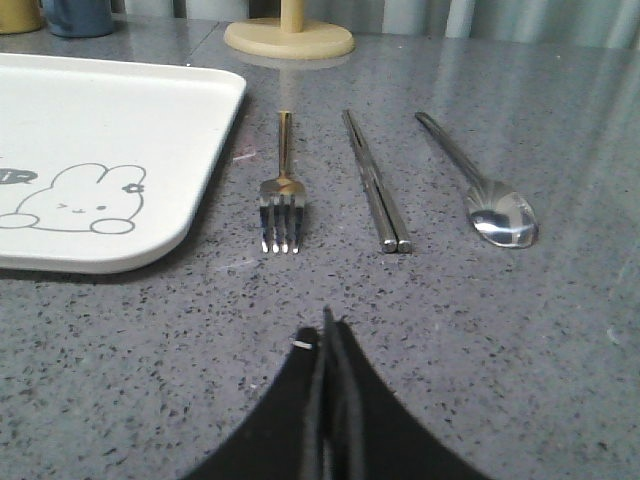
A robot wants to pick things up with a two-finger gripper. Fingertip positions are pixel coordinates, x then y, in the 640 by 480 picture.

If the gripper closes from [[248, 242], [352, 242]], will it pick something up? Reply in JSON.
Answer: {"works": false, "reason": "misses"}

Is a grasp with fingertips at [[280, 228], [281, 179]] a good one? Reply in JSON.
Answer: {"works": false, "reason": "slips"}

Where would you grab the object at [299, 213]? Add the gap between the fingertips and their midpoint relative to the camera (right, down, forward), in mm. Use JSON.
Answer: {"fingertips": [[238, 215], [325, 214]], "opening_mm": 45, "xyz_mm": [-18, -7, 256]}

